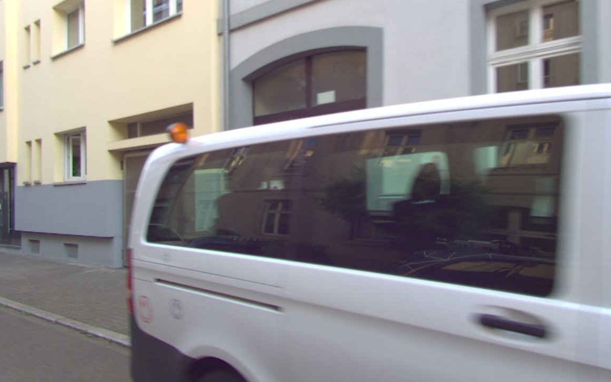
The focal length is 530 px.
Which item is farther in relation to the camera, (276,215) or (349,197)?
(276,215)

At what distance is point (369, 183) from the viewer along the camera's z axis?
2063 mm

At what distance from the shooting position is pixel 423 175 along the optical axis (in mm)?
1923

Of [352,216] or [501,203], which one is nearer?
[501,203]

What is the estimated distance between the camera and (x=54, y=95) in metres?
12.3

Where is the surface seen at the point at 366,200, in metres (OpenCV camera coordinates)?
(0.24, 0.03, 2.06)

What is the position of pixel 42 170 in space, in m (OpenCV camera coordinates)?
(-6.34, -0.47, 12.82)

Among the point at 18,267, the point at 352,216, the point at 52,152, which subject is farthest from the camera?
the point at 52,152

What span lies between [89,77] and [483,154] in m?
10.9

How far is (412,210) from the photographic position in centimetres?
192

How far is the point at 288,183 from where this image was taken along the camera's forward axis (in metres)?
2.30

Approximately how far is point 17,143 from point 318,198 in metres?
14.0

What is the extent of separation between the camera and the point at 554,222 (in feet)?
5.42

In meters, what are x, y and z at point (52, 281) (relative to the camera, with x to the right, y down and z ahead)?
(-4.60, 1.60, 9.68)

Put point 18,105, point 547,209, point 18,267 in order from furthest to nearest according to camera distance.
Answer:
point 18,105
point 18,267
point 547,209

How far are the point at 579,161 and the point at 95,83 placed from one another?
10956 millimetres

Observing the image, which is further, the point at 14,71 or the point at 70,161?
the point at 14,71

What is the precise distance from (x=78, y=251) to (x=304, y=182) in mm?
10870

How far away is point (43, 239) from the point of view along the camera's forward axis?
43.3ft

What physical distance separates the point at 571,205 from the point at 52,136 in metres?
12.9

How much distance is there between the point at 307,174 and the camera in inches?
88.7

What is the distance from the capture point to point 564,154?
1.64 m

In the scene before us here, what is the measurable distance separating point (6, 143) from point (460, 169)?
1460cm
